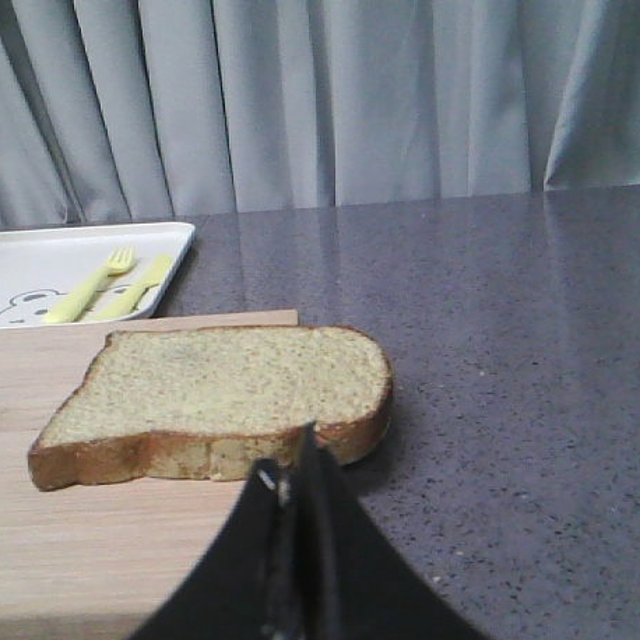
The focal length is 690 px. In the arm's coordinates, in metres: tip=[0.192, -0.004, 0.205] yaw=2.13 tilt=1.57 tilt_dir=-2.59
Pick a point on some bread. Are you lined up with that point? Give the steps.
Bread: at (224, 401)
Where the gripper would land, going straight down: below the picture
Gap right in the picture ≈ -0.034 m
Gap up in the picture ≈ 0.158 m
Picture right, in the arm's axes = (cos(yaw), sin(yaw)) = (cos(2.13), sin(2.13)) = (-0.531, 0.848)
Picture up, in the arm's axes = (-sin(yaw), cos(yaw)) = (-0.848, -0.531)
Move = gap right · picture right + gap up · picture up = -0.034 · (-0.531, 0.848) + 0.158 · (-0.848, -0.531) = (-0.116, -0.113) m
New position = tip + move = (0.192, -0.004) + (-0.116, -0.113) = (0.076, -0.117) m
Distance to move = √((-0.116)² + (-0.113)²) = 0.162 m
Lined up (within 0.02 m)? 0.162 ≥ 0.02, so no
